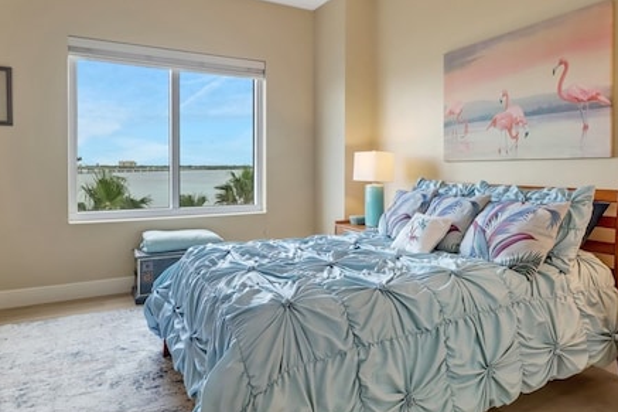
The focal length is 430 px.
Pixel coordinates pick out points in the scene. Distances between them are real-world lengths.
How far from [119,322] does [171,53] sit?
2398 mm

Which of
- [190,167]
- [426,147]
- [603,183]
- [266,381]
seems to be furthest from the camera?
[190,167]

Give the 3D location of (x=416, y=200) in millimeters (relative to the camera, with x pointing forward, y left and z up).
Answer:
(2869, -715, 41)

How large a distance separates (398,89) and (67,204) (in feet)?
10.0

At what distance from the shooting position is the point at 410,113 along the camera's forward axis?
380cm

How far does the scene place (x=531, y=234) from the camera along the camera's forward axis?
6.62ft

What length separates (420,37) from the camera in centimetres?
362

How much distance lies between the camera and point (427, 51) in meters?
3.56

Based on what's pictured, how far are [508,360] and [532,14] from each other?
2.17 m

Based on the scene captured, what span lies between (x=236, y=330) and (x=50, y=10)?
3.44 m

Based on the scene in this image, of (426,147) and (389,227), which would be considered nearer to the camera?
(389,227)

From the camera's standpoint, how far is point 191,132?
4287mm

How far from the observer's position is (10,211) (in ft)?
11.6

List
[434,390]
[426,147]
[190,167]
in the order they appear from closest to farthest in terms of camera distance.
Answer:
[434,390]
[426,147]
[190,167]

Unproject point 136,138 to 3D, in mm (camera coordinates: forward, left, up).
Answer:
(4052, 1610, 639)

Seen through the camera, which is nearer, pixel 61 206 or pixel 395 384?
pixel 395 384

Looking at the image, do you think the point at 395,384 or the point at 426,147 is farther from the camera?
the point at 426,147

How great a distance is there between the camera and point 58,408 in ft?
6.79

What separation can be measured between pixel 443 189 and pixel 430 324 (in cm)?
146

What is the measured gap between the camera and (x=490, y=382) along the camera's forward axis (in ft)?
5.71

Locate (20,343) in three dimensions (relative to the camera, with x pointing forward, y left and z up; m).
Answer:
(2.82, 1.83, -0.86)

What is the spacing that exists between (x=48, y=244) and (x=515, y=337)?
11.7 feet

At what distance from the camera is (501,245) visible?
2.07 meters
